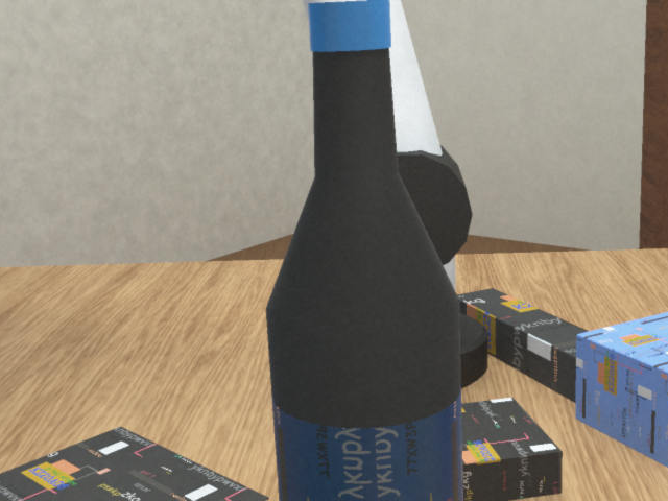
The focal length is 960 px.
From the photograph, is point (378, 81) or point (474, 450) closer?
point (378, 81)

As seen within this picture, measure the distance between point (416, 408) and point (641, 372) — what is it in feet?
1.059

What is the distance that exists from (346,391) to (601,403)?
37.2 centimetres

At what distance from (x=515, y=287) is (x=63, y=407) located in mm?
488

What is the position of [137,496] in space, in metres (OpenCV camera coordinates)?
(-0.118, 0.147, 0.574)

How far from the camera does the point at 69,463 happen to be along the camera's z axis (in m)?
0.620

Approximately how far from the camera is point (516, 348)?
31.00 inches

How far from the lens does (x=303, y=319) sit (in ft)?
1.144

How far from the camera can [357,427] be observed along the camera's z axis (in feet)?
1.147

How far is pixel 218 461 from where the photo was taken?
2.163ft

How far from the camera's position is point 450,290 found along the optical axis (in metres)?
0.365

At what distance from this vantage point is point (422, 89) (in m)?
0.736

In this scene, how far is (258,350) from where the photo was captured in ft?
2.856

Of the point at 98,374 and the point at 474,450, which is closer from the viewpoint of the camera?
the point at 474,450

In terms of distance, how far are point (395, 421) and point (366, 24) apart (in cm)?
14.3

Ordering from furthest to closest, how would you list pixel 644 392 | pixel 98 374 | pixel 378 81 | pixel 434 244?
pixel 98 374, pixel 434 244, pixel 644 392, pixel 378 81

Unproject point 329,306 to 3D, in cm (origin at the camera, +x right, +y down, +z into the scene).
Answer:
(-0.2, 2.0, 34.4)

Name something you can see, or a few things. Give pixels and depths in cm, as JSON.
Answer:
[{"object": "box", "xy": [506, 453], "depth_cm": 58.5}, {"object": "bottle", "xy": [362, 297], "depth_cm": 34.3}]
